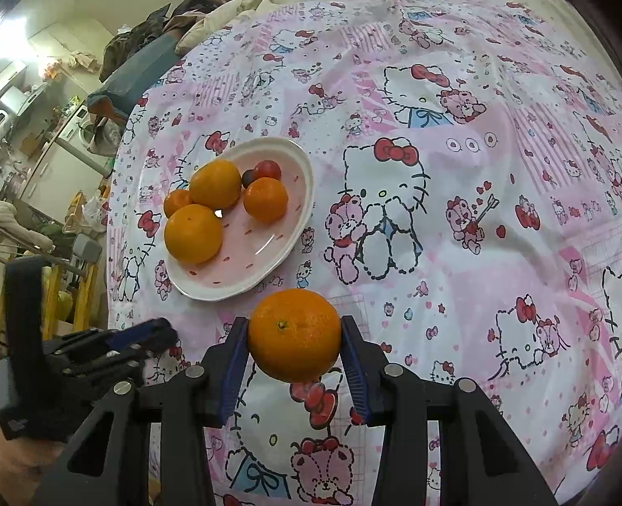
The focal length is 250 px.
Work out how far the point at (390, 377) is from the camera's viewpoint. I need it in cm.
7.4
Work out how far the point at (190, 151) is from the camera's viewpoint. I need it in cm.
35.1
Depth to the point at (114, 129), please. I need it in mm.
569
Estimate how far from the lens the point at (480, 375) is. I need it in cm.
12.8
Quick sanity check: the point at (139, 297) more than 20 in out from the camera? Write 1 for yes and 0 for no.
0
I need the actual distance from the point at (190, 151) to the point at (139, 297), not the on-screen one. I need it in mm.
239
